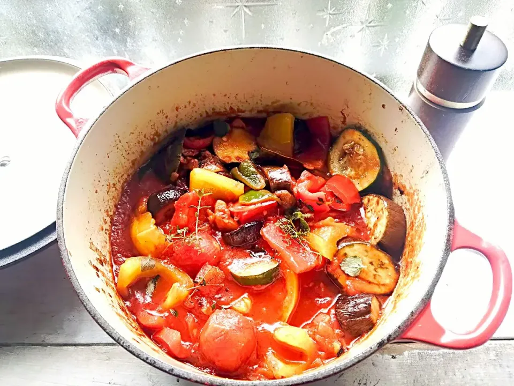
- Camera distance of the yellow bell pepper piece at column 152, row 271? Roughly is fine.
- About 0.35 meters.
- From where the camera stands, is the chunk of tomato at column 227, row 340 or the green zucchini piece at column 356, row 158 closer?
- The chunk of tomato.
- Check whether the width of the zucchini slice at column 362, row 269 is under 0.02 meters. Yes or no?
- No.
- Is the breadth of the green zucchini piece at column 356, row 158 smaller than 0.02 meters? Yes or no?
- No.
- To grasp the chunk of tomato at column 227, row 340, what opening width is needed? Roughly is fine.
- About 0.03 meters.
